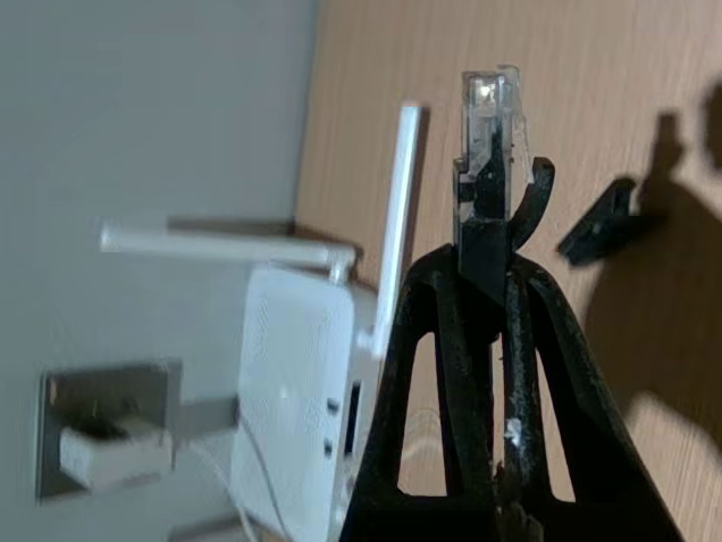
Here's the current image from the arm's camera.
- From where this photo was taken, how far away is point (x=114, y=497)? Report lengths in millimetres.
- 575 millimetres
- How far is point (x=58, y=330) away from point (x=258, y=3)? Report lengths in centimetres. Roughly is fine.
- 29 centimetres
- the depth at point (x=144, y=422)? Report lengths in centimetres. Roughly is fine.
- 57 centimetres
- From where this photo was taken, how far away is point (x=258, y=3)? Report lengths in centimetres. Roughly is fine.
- 59 centimetres
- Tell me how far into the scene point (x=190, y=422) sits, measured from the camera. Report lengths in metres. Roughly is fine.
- 0.61 metres
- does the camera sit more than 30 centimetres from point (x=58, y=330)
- yes
